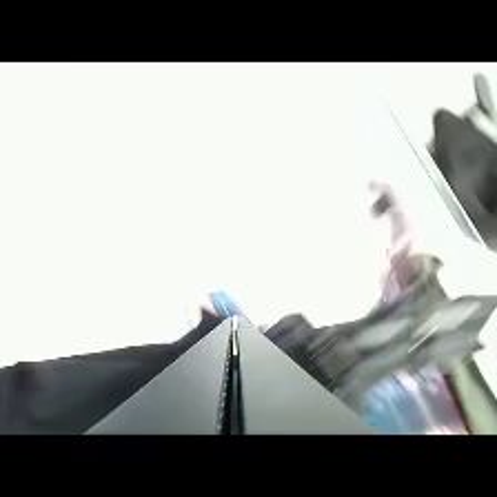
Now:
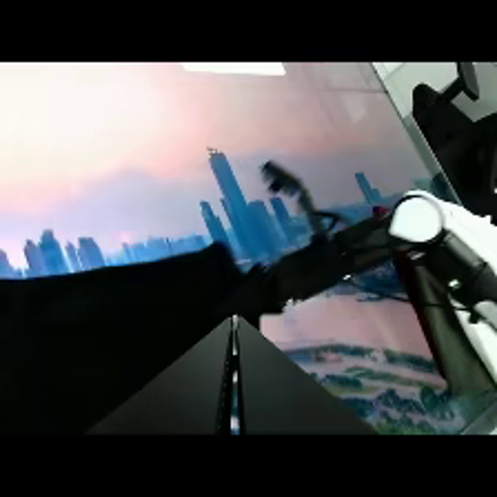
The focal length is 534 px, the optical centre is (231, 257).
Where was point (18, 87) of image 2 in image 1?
[23, 157]
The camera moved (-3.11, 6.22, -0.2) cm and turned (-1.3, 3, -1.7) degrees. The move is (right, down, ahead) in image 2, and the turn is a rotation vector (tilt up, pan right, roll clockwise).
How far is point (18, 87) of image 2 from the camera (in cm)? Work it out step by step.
Same point in image 1: (23, 157)
Lens distortion: small
Corrected for the turn = (23, 157) rotated by (1.3, -3, 1.7) degrees = (-8, 135)
Parallax in y = 135 - 87 = 48 px
Pixels from centre = 135 - 257 = -122 px
Depth = (focal length * move down - pixels from centre * move ahead) / parallax = (534 * 6.22 - (-122) * (-0.2)) / 48 = (3321.48 - 24.4) / 48 = 3297.08 / 48 = 68.7 cm
